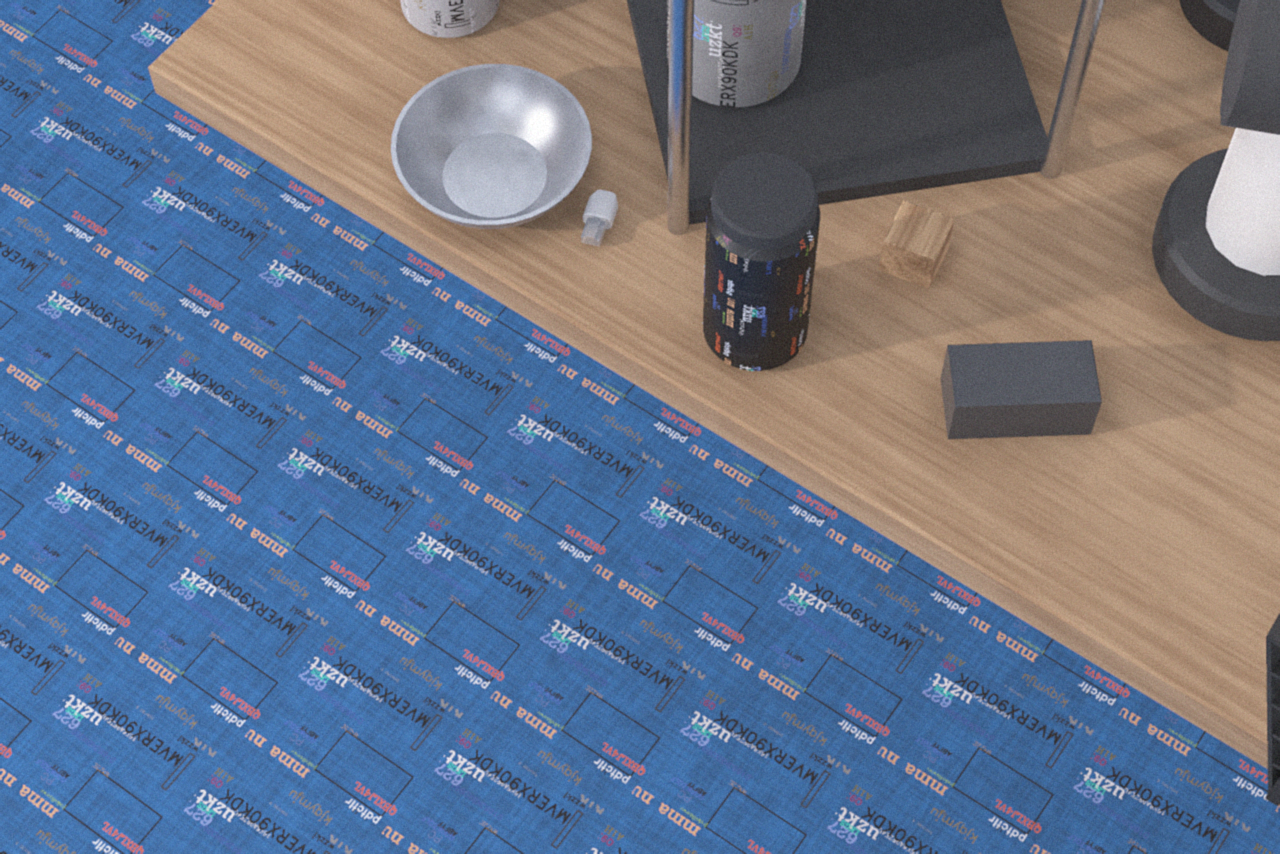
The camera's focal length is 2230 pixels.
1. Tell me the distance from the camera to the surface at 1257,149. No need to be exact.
123 cm.
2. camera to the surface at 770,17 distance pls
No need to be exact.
132 cm.
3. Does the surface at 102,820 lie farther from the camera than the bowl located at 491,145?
Yes.
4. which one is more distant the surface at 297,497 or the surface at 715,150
The surface at 297,497.
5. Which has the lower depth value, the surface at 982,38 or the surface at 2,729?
The surface at 982,38.
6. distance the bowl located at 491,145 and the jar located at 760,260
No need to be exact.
26 cm.
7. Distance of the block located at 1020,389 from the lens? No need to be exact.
126 cm.
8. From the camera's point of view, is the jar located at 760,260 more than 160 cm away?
No.
